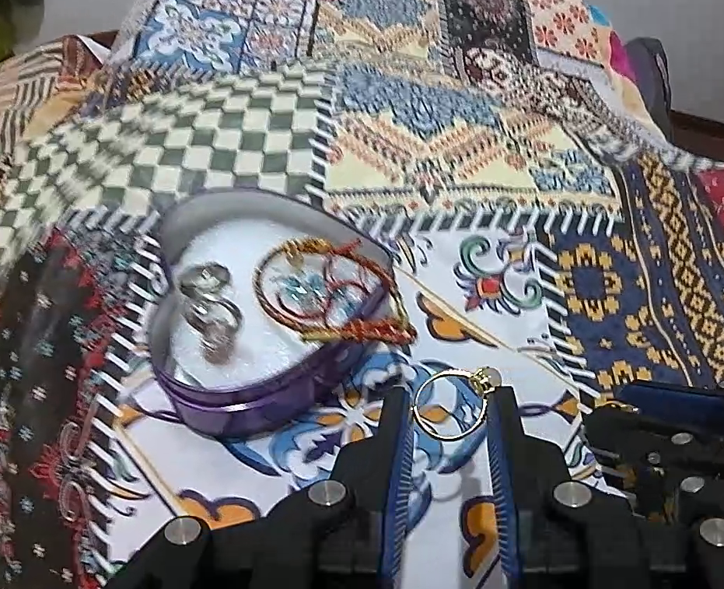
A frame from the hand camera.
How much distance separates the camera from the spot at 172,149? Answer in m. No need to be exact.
about 0.25 m

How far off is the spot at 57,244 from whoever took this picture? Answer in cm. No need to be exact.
about 21 cm

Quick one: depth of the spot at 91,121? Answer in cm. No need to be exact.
about 30 cm

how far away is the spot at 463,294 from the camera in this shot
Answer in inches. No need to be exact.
about 9 in

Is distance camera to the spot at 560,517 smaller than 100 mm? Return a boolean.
true

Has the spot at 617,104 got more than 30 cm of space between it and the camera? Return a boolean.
true

